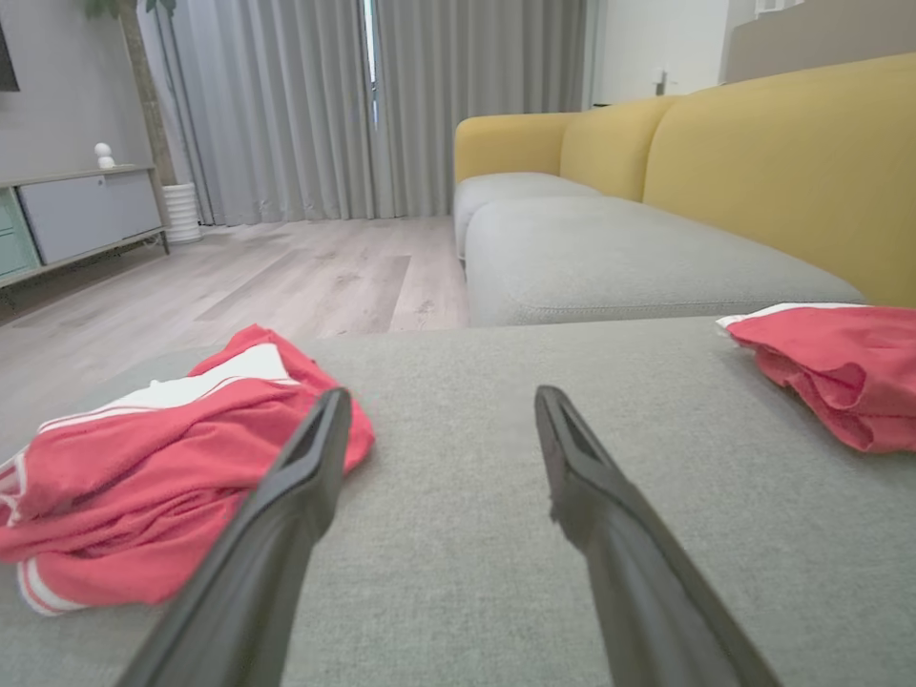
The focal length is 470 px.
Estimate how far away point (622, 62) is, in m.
2.507
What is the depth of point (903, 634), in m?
0.172
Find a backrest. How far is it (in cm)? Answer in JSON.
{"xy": [865, 163], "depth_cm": 71.1}
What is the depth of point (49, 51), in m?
2.236
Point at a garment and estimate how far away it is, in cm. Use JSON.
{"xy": [107, 507], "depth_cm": 19.9}
